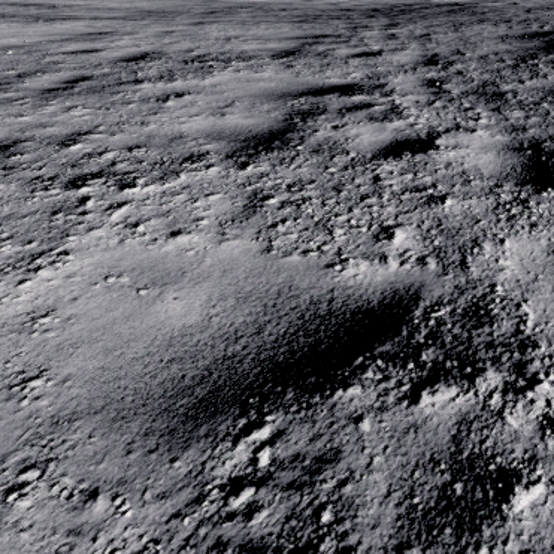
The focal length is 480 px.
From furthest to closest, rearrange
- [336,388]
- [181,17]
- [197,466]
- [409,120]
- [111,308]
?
[181,17]
[409,120]
[111,308]
[336,388]
[197,466]

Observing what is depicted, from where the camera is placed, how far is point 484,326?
1891 millimetres

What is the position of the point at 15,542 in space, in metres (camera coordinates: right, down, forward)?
(-0.66, 0.69, 1.38)

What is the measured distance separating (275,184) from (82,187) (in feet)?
3.98

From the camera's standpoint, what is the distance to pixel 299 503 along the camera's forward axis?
1.37m

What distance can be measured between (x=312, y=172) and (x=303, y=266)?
1.19m

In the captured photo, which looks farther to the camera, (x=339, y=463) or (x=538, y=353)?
(x=538, y=353)

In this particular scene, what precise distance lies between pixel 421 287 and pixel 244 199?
52.7 inches

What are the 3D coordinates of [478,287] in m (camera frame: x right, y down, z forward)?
(0.95, 0.05, 2.11)

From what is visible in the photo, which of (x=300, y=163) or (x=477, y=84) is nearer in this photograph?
(x=300, y=163)

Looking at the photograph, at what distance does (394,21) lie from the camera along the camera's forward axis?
10.8 metres

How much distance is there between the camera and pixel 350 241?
8.30ft

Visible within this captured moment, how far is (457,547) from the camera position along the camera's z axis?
121 centimetres

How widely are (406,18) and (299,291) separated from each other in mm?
11473

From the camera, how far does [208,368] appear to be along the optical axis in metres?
1.84

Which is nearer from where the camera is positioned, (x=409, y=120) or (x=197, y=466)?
(x=197, y=466)

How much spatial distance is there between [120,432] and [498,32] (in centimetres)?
990

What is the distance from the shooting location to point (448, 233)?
99.7 inches

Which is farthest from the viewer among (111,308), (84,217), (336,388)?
(84,217)

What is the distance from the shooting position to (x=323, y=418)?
5.23 ft

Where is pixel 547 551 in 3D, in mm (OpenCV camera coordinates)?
(709, 722, 1170)

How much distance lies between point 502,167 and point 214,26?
27.7 feet

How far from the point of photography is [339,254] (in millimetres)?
2426
